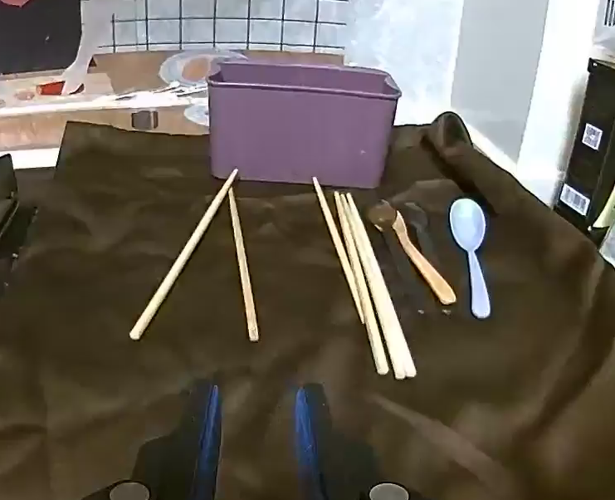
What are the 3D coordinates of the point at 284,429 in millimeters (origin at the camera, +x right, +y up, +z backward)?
(-11, -97, -265)

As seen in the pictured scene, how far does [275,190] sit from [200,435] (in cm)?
42.0

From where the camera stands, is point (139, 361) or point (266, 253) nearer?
point (139, 361)

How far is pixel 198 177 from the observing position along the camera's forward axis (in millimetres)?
515

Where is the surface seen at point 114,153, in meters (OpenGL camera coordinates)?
(-0.214, 0.110, -0.535)

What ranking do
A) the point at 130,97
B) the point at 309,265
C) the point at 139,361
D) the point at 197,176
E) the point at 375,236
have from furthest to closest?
the point at 130,97 > the point at 197,176 > the point at 375,236 > the point at 309,265 > the point at 139,361

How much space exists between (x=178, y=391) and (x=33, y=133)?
18.08 inches

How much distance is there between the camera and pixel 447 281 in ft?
1.31

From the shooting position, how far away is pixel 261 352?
1.033ft

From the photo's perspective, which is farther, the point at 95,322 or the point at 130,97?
the point at 130,97

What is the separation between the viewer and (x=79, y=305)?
13.02 inches

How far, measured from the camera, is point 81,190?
444 mm

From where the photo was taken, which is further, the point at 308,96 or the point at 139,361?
the point at 308,96

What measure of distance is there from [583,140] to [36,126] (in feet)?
2.04

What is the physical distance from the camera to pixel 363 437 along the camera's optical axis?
0.868ft

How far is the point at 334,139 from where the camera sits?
497 mm

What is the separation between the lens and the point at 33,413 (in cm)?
24.5

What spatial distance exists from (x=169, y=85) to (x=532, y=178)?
431 millimetres

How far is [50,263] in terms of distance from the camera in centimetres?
36.2

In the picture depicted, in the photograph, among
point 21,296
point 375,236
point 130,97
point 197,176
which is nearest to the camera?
point 21,296

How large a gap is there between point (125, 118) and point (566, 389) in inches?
21.60

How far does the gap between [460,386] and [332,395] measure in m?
0.08

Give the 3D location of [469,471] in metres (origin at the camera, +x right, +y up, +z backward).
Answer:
(0.090, -0.119, -0.250)
